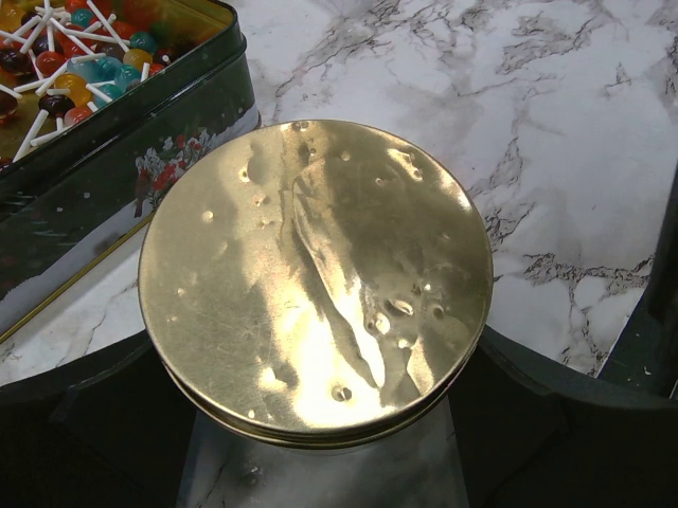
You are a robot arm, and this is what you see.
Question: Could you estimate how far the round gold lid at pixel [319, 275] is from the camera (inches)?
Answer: 3.6

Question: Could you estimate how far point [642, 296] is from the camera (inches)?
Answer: 6.5

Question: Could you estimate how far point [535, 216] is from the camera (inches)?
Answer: 7.2

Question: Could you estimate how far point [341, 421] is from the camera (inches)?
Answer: 3.1

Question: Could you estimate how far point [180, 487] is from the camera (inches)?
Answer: 5.1

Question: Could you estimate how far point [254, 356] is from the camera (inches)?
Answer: 3.3

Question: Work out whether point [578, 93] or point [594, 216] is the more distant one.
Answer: point [578, 93]

